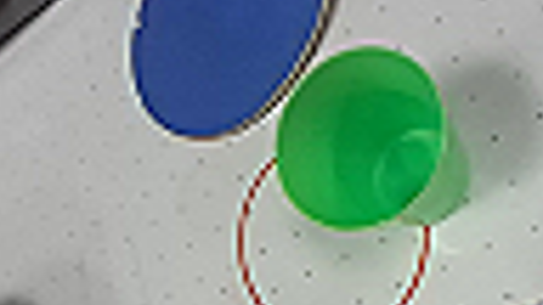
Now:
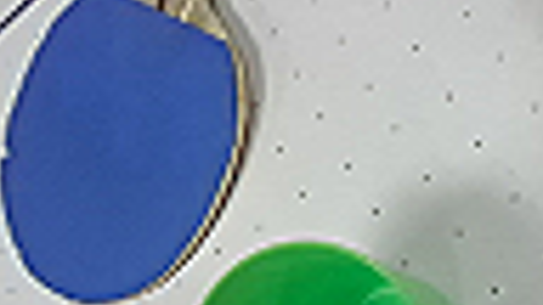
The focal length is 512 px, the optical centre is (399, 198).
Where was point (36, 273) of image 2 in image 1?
[153, 114]
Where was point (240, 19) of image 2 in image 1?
out of view
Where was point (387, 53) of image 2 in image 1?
out of view
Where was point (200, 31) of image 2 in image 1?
out of view
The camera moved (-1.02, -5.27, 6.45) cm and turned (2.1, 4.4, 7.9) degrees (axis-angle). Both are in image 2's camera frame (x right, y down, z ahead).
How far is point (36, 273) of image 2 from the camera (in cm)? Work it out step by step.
In image 1: (153, 114)
Lens distortion: small
With the camera's turn undone = (153, 114) rotated by (-2.1, -4.4, -7.9) degrees = (95, 169)
Shift in y = 169 - 273 = -104 px
Pixels from centre = 169 - 198 = -29 px
Depth = (focal length * move down - pixels from centre * move ahead) / shift = (512 * (-5.27) - (-29) * 6.45) / (-104) = (-2698.24 - (-187.05)) / (-104) = -2511.19 / (-104) = 24.1 cm
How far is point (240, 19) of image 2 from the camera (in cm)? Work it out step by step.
In image 1: out of view, so can't triangulate
Depth by eye ~ 21.7 cm
